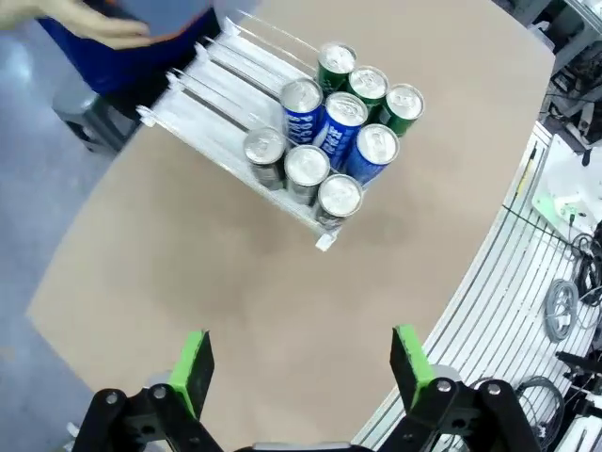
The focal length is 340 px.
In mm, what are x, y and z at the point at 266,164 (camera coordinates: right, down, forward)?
(-43, -77, 400)

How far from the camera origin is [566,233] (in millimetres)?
666

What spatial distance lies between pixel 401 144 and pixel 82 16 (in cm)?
49.4

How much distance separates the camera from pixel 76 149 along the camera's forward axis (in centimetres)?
140.3

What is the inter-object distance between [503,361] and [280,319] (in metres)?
0.53

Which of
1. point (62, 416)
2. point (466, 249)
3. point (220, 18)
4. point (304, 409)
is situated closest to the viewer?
point (304, 409)

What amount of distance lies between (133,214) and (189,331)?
211 millimetres

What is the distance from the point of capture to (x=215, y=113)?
529 mm

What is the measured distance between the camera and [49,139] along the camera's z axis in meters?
1.40

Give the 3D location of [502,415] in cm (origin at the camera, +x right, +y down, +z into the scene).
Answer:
(5.9, 5.6, 7.7)

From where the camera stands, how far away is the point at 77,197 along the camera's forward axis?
1370 mm

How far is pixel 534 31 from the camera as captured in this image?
1.34 metres

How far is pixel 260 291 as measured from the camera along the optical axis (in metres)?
0.50

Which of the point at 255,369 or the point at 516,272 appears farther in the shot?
the point at 516,272

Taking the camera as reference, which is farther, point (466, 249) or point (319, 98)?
point (466, 249)

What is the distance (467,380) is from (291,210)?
52.9 cm

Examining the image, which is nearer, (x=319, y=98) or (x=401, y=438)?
(x=401, y=438)

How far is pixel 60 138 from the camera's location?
140.5cm

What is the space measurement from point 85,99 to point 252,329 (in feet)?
3.60

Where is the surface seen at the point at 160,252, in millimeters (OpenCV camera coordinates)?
(-225, 38, 502)

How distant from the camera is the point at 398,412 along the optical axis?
60.5 cm

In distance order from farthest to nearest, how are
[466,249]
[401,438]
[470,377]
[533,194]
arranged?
1. [533,194]
2. [470,377]
3. [466,249]
4. [401,438]

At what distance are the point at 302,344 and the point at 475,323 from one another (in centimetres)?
40.0
